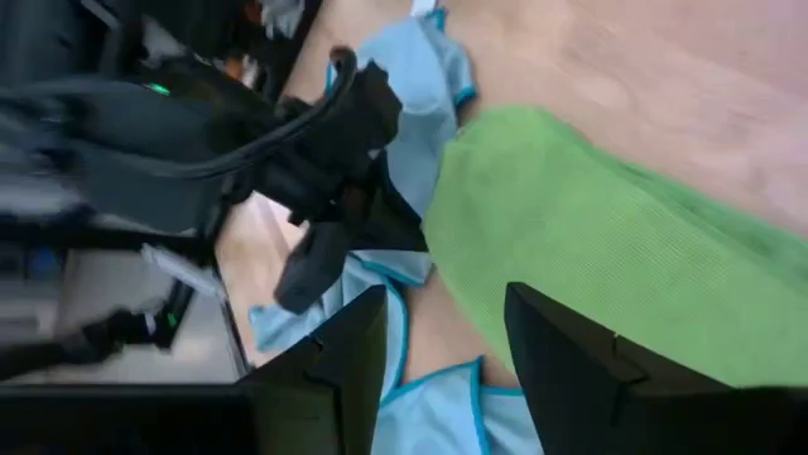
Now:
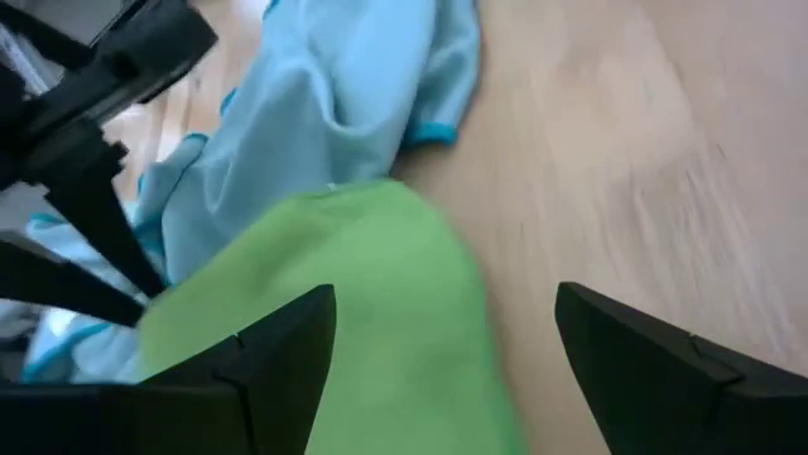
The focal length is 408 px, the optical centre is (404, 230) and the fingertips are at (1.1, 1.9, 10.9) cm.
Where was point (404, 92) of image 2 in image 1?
[442, 82]
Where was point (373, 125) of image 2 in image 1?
[438, 102]
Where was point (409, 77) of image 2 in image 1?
[441, 76]
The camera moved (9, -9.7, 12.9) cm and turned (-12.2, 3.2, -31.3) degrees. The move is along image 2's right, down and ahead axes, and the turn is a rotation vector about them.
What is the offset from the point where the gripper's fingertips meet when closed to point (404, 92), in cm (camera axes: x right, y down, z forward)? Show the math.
Same point in image 1: (442, 82)
Lens distortion: small
Without the rotation = (442, 82) rotated by (12.2, -3.2, 31.3) degrees = (525, 21)
Parallax in x = 525 - 404 = 121 px
Pixels from centre = 525 - 404 = 121 px
Depth = (focal length × move right - pixels from centre × move ahead) / parallax = (408 × 9 - 121 × 12.9) / 121 = (3672 - 1560.9) / 121 = 2111.1 / 121 = 17.4 cm
Right of the camera = (x - centre x) × depth / focal length = (404 - 404) × 17.4 / 408 = 0.0 cm
Down from the camera = (y - centre y) × depth / focal length = (92 - 230) × 17.4 / 408 = -5.9 cm
From the fingertips = (right, down, depth) - fingertips = (0.0, -5.9, 17.4) - (1.1, 1.9, 10.9) = (-1.1, -7.8, 6.5) cm
Between the fingers? no
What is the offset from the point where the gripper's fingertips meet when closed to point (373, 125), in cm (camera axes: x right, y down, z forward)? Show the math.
Same point in image 1: (438, 102)
Lens distortion: small
Without the rotation = (438, 102) rotated by (12.2, -3.2, 31.3) degrees = (509, 39)
Parallax in x = 509 - 373 = 136 px
Pixels from centre = 509 - 404 = 105 px
Depth = (focal length × move right - pixels from centre × move ahead) / parallax = (408 × 9 - 105 × 12.9) / 136 = (3672 - 1354.5) / 136 = 2317.5 / 136 = 17.0 cm
Right of the camera = (x - centre x) × depth / focal length = (373 - 404) × 17.0 / 408 = -1.3 cm
Down from the camera = (y - centre y) × depth / focal length = (125 - 230) × 17.0 / 408 = -4.4 cm
From the fingertips = (right, down, depth) - fingertips = (-1.3, -4.4, 17.0) - (1.1, 1.9, 10.9) = (-2.4, -6.3, 6.1) cm
Between the fingers? no
